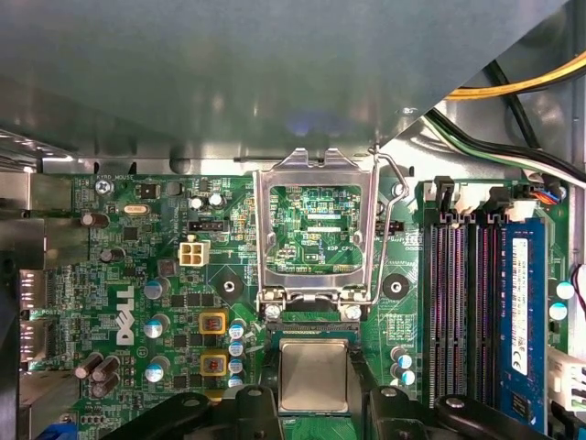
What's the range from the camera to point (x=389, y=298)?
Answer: Close to 165 millimetres.
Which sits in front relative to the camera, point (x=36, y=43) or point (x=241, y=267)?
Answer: Point (x=36, y=43) is nearer the lens.
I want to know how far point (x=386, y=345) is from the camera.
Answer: Depth: 165 millimetres.
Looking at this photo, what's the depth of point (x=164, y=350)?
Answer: It's 162 millimetres away.
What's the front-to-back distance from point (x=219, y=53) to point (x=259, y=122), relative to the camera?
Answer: 43 millimetres farther.
